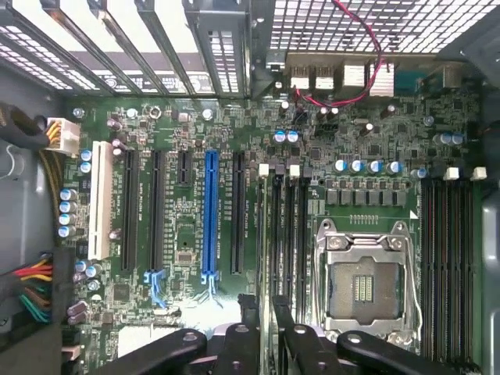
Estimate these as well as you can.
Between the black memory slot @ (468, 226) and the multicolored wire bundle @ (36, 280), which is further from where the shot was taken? black memory slot
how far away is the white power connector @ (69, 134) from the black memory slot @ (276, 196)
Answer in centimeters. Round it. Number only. 15
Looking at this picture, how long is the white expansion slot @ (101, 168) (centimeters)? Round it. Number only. 8
